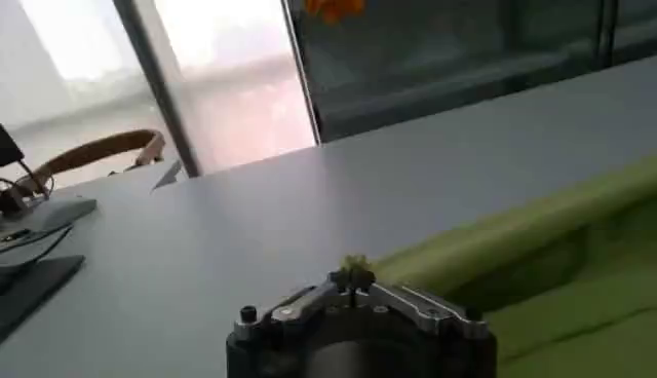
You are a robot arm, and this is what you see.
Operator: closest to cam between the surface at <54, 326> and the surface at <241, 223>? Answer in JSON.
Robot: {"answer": "surface at <54, 326>"}
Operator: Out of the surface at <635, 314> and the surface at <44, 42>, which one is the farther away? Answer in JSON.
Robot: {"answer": "surface at <44, 42>"}
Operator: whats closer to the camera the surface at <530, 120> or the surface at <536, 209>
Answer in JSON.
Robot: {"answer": "surface at <536, 209>"}
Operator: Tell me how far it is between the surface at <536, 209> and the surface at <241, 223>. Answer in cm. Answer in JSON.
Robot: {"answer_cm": 32.8}
